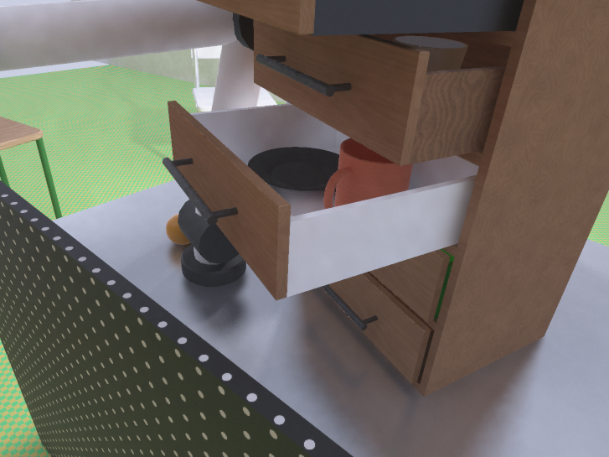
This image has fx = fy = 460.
1. Estimate the true distance between point (533, 85) and the plate at (296, 168).
1) 188 millimetres
2) 354 millimetres
2) 354 millimetres
2. Estimate the true distance between point (406, 315) and point (441, 309).
1) 63 millimetres
2) 35 millimetres
1) 63 millimetres
3. Estimate the true distance between point (330, 285) and point (178, 199).
1) 522 millimetres
2) 264 millimetres
1) 522 millimetres
4. Estimate the true distance between point (580, 399) and point (573, 106).
1) 98 millimetres
2) 929 millimetres
3) 439 millimetres
4) 208 millimetres
3) 439 millimetres
